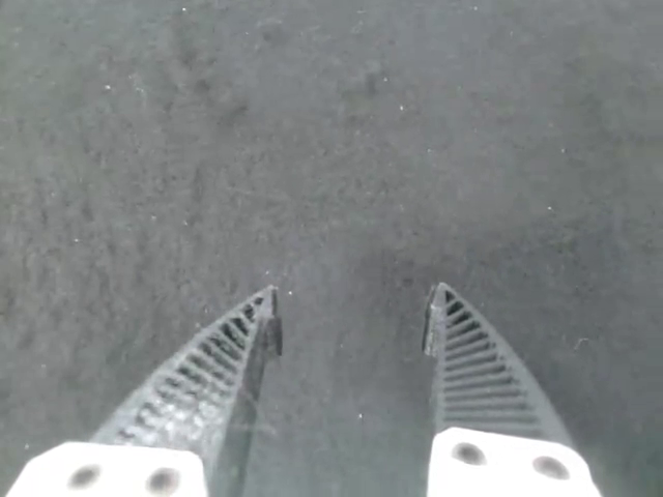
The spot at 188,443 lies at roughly 8.2 centimetres from the camera.
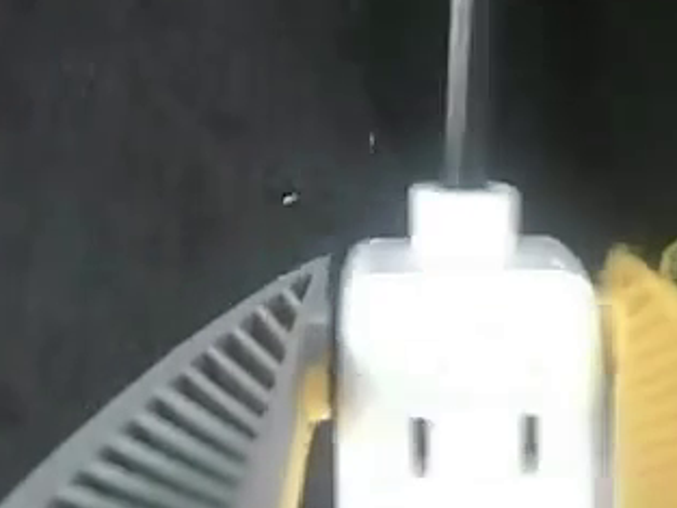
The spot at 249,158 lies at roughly 15.0 centimetres from the camera.
